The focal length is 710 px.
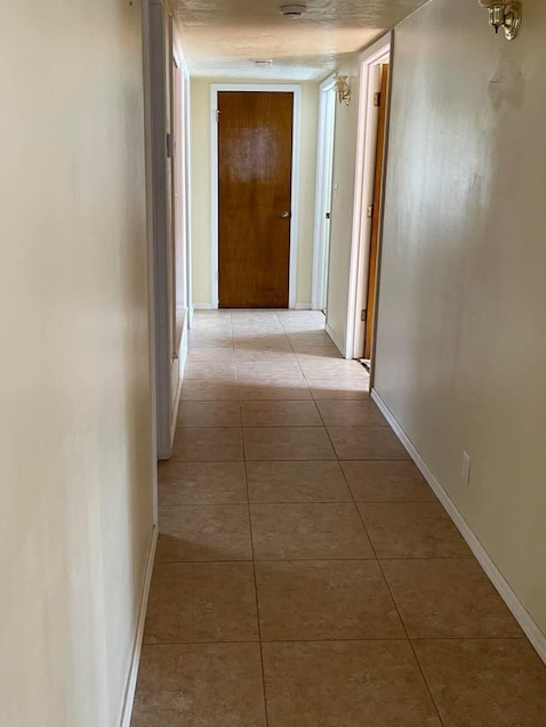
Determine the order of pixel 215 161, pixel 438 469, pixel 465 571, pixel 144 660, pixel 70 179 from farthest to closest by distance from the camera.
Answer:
pixel 215 161 → pixel 438 469 → pixel 465 571 → pixel 144 660 → pixel 70 179

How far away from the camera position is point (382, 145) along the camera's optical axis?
15.5ft

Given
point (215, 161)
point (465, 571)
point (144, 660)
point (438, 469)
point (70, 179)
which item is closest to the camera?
point (70, 179)

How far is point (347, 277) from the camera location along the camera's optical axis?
204 inches

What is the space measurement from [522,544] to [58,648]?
5.48 ft

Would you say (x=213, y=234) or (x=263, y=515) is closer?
(x=263, y=515)

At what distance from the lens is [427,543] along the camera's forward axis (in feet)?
9.18

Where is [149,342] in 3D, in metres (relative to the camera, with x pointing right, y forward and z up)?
(-0.43, 2.45, 0.07)

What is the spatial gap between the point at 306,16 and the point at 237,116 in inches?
123

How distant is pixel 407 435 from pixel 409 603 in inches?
53.3

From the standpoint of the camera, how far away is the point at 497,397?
2.50 m

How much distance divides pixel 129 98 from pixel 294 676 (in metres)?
1.70

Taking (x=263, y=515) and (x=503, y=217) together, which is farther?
(x=263, y=515)

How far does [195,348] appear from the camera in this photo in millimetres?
5518

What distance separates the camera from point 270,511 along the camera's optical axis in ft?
9.85

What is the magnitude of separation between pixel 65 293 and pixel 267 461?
2.46 meters

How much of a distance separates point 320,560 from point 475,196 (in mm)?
1493

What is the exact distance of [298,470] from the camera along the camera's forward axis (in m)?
3.40

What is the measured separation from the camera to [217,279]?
7.00 meters

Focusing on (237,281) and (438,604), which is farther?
(237,281)

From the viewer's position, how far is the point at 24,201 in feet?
2.84

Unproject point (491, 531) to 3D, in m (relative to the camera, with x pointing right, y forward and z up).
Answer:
(0.78, 2.58, -0.60)

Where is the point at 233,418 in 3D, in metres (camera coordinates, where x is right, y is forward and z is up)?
(-0.22, 4.03, -0.31)
